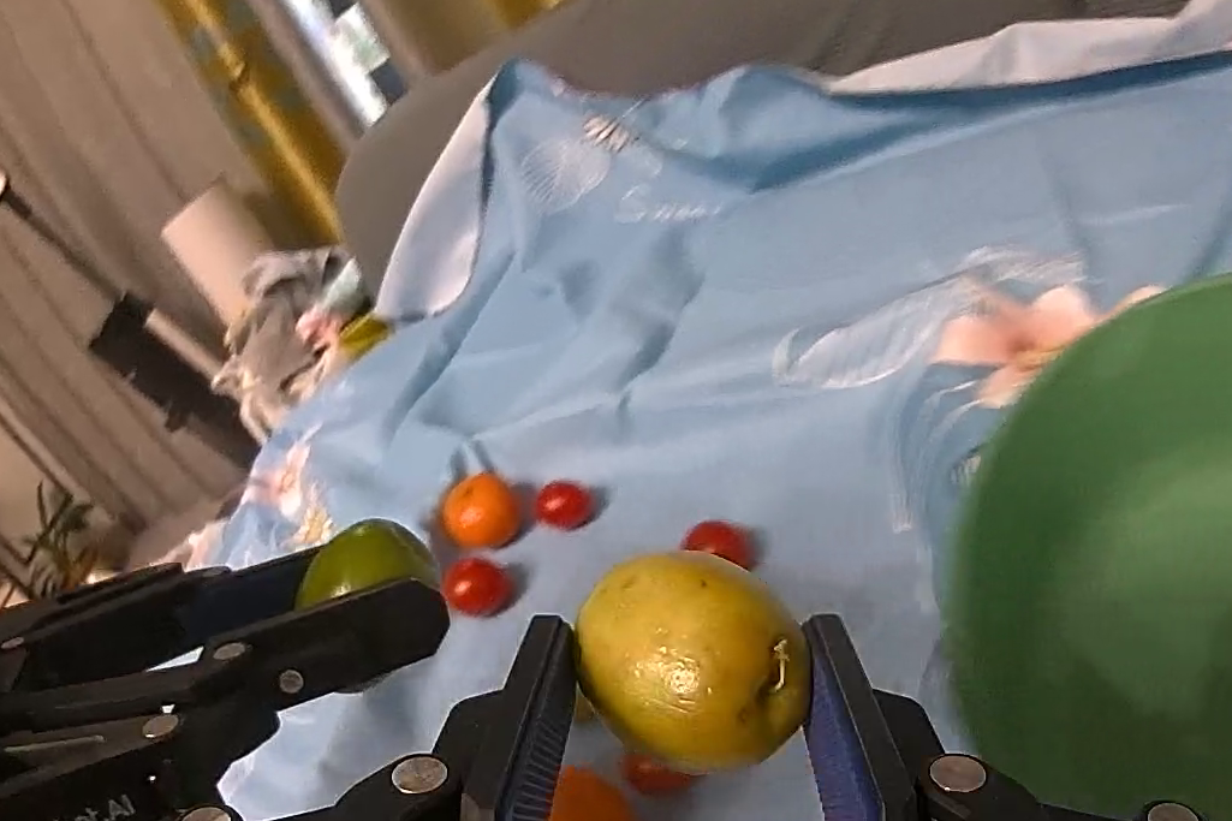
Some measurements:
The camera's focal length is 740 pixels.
Prompt: Moving straight at a fixed speed, which of the yellow-green fruit located at 692,659 or the red tomato located at 472,583 would take the camera fewer seconds to touch?
Response: the yellow-green fruit

Prompt: Swiping on a touchscreen showing this image from the red tomato located at 472,583 straight over to the yellow-green fruit located at 692,659, would the swipe go left or right?
Response: right

Prompt: If this image had been mistakenly mirrored left-to-right, on which side of the red tomato located at 472,583 would the yellow-green fruit located at 692,659 appear, left or right?
Response: left

Prompt: Sorting items by how far they are from the camera, closest first, does the yellow-green fruit located at 692,659 come after the red tomato located at 472,583?
Response: no

